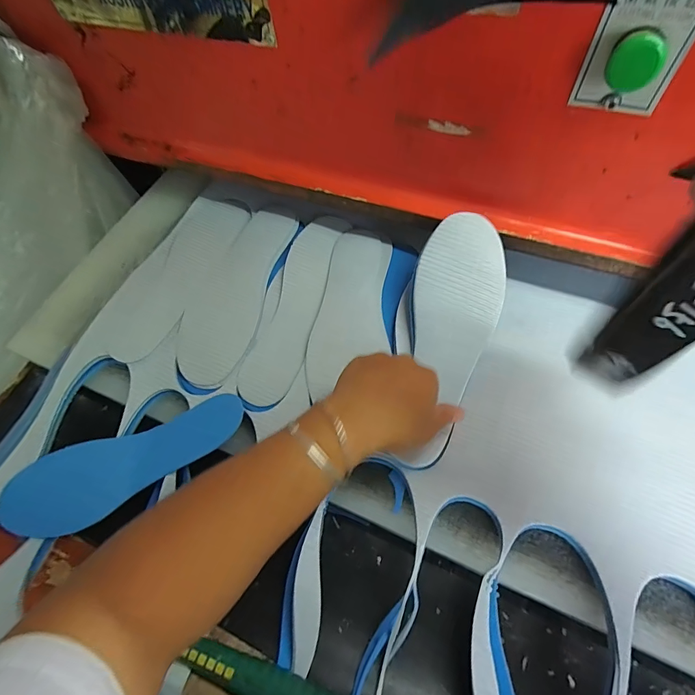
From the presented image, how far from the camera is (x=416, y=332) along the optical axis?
1.414 feet

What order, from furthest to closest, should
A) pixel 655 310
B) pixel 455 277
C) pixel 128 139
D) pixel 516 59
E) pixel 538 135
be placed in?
pixel 128 139, pixel 455 277, pixel 538 135, pixel 516 59, pixel 655 310

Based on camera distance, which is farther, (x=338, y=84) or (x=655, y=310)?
(x=338, y=84)

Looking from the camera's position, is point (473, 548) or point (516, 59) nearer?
point (516, 59)

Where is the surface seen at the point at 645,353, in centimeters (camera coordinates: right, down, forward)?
(16.0, 0.3, 20.8)

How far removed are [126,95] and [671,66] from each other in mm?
564

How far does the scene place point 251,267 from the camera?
51.1 centimetres

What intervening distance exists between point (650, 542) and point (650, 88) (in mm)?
364

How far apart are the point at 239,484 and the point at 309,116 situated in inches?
14.69

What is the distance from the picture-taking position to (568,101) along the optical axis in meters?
0.31

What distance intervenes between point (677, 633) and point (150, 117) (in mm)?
773

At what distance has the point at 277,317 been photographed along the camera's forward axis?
46.9 cm

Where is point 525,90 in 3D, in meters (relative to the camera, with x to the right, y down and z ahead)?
(0.151, -0.217, 0.328)

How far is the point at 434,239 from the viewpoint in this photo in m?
0.43

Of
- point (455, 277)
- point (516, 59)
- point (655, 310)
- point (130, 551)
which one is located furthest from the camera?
point (455, 277)

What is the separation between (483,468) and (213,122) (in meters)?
0.51

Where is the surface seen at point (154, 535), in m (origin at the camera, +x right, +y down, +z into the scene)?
(-0.129, 0.126, 0.260)

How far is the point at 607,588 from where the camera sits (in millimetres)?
325

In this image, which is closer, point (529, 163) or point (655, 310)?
point (655, 310)

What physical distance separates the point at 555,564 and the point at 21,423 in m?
0.58

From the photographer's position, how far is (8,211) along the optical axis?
48.5 centimetres

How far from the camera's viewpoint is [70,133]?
0.49 meters

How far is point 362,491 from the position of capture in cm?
39.4
